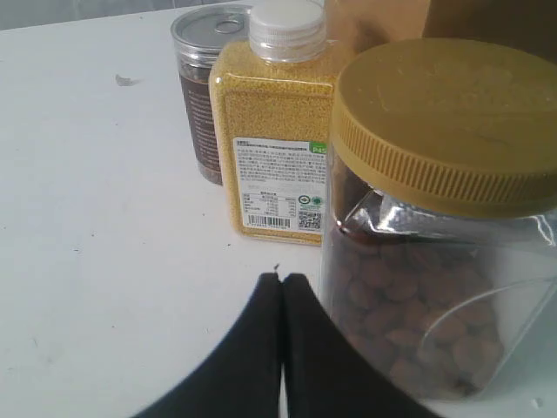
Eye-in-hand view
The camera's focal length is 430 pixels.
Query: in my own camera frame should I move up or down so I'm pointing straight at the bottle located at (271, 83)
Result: up
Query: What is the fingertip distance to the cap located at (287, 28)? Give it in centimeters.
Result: around 13.9 centimeters
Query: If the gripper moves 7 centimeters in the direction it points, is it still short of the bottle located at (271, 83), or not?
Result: yes
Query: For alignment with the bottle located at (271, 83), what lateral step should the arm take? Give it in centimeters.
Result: left: 0.4 centimeters
